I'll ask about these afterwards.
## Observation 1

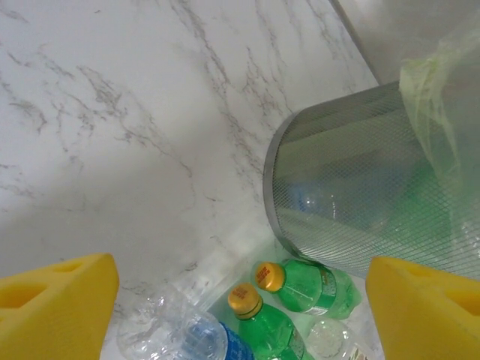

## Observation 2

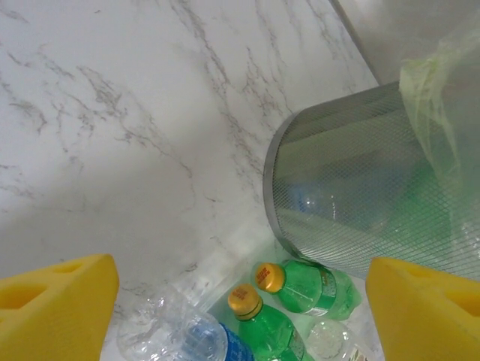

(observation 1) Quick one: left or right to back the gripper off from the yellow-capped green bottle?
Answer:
left
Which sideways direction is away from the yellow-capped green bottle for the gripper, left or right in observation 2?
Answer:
left
